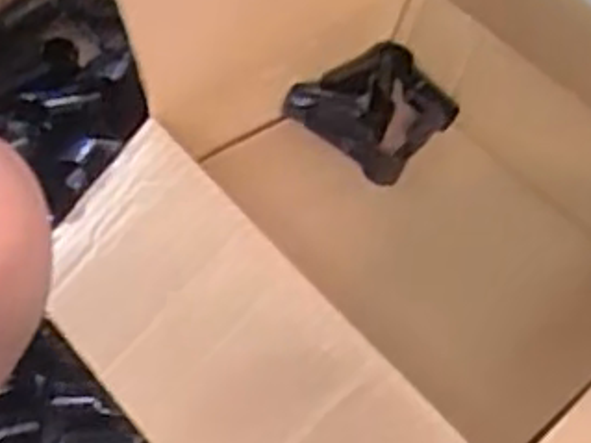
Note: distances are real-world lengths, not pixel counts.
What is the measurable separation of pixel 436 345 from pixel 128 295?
0.253m

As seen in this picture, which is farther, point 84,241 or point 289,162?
point 289,162

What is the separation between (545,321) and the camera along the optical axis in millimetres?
783

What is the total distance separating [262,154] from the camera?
80.4 cm

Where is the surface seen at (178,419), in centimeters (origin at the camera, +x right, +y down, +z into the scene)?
(-6.9, 11.7, 63.2)

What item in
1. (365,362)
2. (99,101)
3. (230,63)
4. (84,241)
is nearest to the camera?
(365,362)

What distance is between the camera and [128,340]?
649mm

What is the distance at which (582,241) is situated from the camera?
799 mm

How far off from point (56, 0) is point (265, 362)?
0.511m

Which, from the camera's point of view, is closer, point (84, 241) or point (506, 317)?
point (84, 241)

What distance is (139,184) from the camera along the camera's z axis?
26.36 inches

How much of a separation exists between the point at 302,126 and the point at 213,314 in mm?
229

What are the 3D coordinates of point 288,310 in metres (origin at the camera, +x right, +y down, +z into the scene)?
(-0.004, 0.052, 0.619)

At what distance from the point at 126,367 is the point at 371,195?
0.256 meters

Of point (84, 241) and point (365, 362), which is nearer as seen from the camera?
point (365, 362)

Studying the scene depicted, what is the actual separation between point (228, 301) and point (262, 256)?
0.033 meters

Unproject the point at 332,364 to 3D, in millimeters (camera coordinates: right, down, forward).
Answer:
(21, 82, 611)

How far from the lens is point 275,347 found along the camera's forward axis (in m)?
0.620

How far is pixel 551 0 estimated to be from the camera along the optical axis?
0.711 m

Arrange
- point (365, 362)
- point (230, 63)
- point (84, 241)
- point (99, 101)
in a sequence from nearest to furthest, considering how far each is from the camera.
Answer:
point (365, 362)
point (84, 241)
point (230, 63)
point (99, 101)

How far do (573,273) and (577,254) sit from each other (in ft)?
0.049

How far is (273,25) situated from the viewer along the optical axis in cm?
78.9

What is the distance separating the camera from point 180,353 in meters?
0.637
